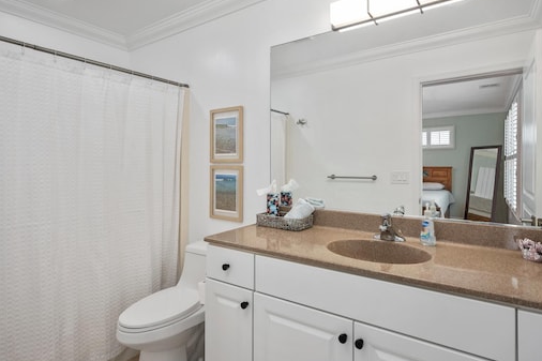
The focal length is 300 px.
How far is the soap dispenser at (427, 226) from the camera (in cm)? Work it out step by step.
Edges: (428, 201), (428, 245)
Actual size ≈ 20.0 cm
Apparent size = 245 - 201 = 44 px
Distance = focal length × actual size / apparent size = 300 × 20.0 / 44 = 136.4 cm
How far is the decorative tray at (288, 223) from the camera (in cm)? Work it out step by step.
Edges: (255, 222), (313, 222)
Actual size ≈ 32.6 cm
Apparent size = 313 - 255 = 58 px
Distance = focal length × actual size / apparent size = 300 × 32.6 / 58 = 168.6 cm
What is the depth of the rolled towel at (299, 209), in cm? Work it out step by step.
Edges: (302, 198), (289, 219)
Actual size ≈ 14.0 cm
Apparent size = √((302 - 289)² + (219 - 198)²) = 25 px
Distance = focal length × actual size / apparent size = 300 × 14.0 / 25 = 168.0 cm
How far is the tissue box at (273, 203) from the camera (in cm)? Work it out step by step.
Edges: (273, 192), (273, 215)
Actual size ≈ 13.7 cm
Apparent size = 215 - 192 = 23 px
Distance = focal length × actual size / apparent size = 300 × 13.7 / 23 = 178.7 cm
